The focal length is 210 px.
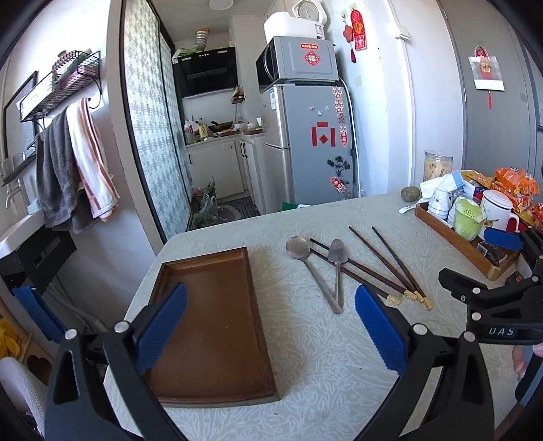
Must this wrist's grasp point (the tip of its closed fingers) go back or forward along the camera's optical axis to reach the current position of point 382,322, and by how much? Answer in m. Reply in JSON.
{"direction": "back", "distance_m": 0.056}

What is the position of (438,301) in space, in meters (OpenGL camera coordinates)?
(0.264, -0.120, -0.229)

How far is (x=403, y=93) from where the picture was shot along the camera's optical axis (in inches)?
27.73

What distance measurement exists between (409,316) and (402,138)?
926mm

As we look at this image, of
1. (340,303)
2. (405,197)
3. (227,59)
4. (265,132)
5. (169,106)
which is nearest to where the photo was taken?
(340,303)

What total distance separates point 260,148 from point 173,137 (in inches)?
36.42

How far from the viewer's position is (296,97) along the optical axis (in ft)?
2.791

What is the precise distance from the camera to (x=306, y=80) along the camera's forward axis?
828 mm

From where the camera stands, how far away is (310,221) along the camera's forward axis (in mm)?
516

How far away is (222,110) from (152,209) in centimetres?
191.3

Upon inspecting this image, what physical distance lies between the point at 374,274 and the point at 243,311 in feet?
0.721

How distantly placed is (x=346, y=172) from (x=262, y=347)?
1.065 meters

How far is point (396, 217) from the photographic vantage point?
0.465 metres

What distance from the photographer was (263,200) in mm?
1538

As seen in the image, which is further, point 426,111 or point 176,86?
point 176,86

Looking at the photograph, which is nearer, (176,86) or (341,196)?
(341,196)

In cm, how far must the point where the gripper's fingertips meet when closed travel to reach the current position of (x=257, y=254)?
29.6

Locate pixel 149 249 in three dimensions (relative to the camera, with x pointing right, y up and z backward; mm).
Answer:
(-494, -101, -749)

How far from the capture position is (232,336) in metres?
0.249

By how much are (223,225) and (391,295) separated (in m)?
0.443

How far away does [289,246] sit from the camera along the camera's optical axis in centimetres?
40.3

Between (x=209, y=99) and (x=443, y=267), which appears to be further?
(x=209, y=99)

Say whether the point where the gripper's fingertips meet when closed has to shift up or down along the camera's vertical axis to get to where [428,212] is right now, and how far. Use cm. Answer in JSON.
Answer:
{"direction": "up", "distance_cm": 6.4}

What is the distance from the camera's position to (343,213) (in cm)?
52.6

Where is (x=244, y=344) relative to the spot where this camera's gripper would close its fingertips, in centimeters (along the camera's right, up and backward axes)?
(-3.2, -12.0, -10.5)

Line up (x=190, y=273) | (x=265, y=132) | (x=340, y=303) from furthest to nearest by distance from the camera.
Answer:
1. (x=265, y=132)
2. (x=190, y=273)
3. (x=340, y=303)

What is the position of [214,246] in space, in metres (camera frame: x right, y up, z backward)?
(-0.129, -0.050, -0.474)
